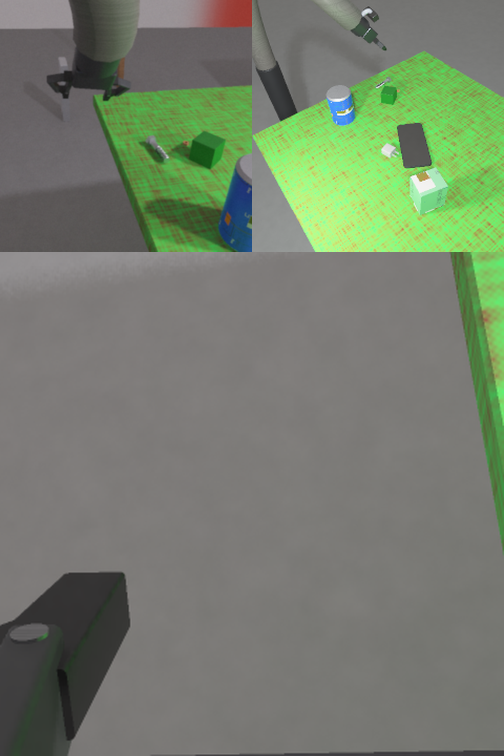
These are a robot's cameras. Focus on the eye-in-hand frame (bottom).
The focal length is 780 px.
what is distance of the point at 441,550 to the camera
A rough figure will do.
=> 107 centimeters.
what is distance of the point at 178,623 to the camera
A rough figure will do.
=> 111 centimeters.
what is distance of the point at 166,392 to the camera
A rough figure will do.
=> 125 centimeters.
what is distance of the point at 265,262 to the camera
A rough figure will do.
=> 130 centimeters.
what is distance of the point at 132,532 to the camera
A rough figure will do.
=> 118 centimeters.
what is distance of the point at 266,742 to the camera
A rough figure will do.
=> 103 centimeters.
